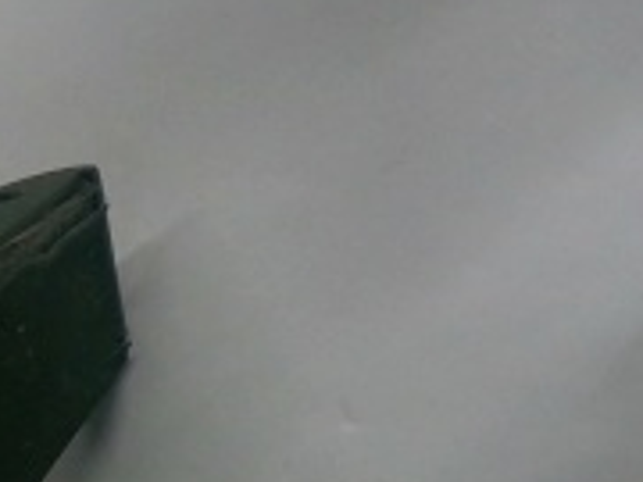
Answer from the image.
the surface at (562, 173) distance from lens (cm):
10.2
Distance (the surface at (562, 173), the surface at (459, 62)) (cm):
2.3
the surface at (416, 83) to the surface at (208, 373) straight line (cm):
4.9
